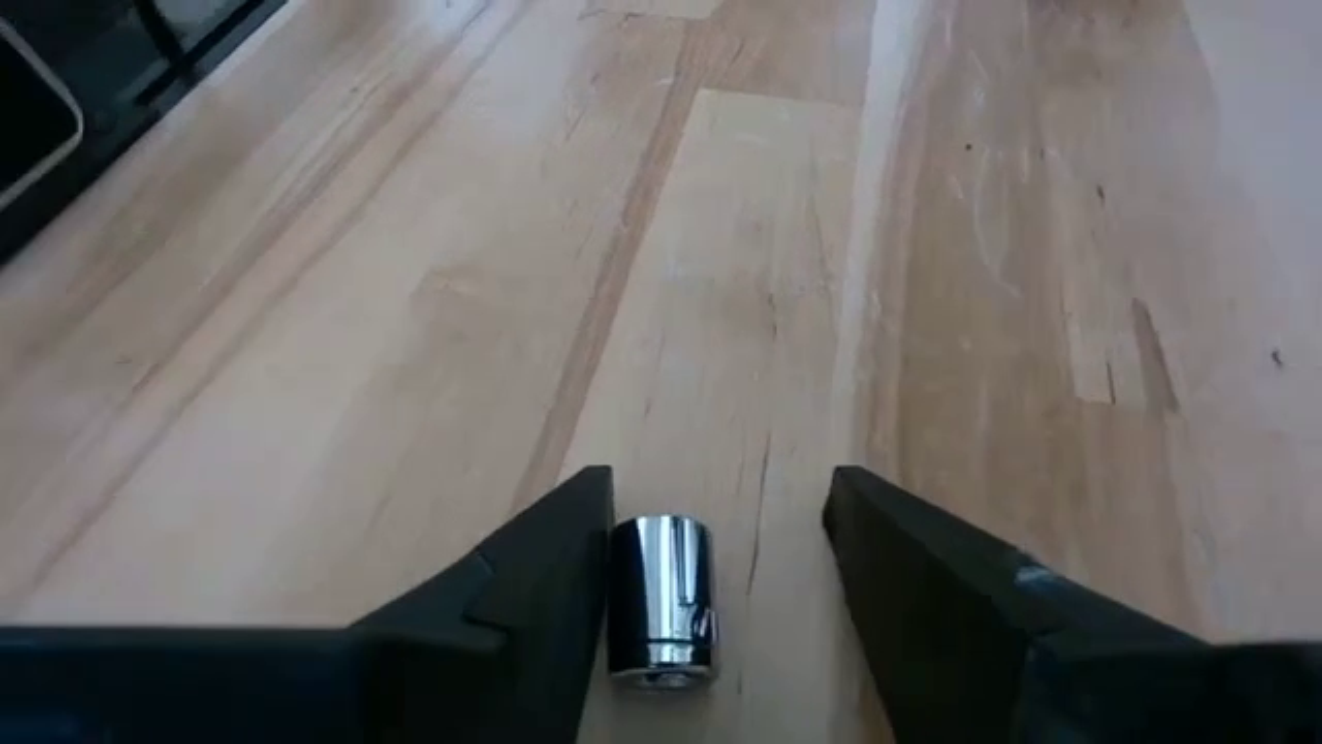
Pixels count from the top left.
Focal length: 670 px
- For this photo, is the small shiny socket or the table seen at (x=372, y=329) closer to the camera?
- The small shiny socket.
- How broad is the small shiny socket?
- About 0.011 m.
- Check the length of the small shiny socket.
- About 0.017 m.
